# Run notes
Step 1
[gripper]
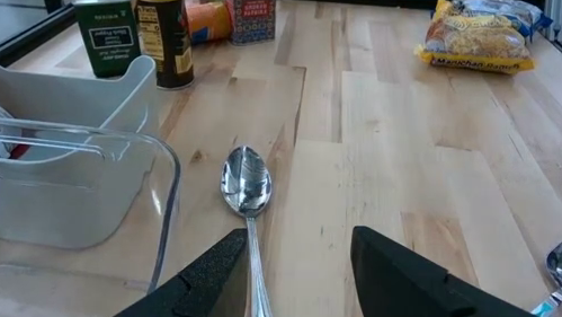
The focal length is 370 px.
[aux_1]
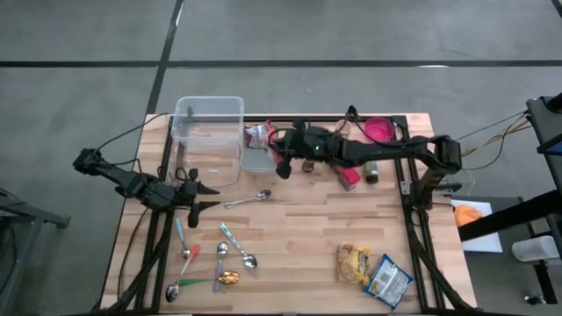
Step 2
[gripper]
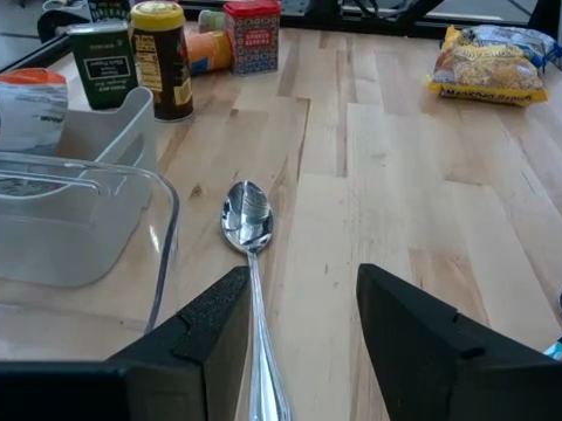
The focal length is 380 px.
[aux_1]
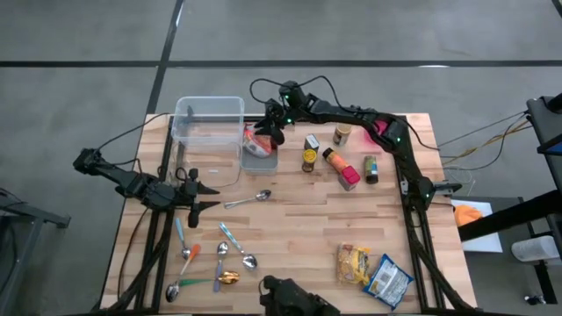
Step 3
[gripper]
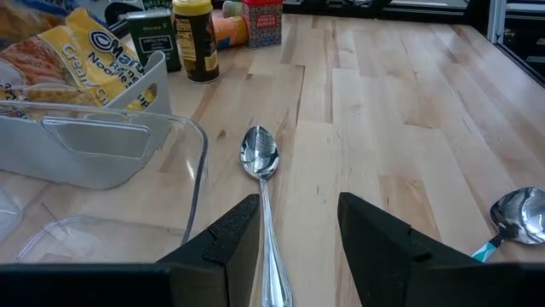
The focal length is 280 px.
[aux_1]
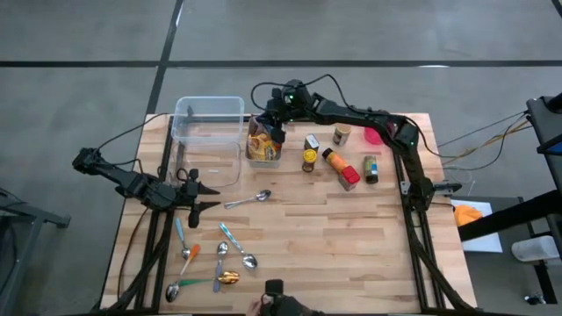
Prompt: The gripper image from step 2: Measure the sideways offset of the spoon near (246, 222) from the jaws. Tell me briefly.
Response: My estimate is 28 mm left.

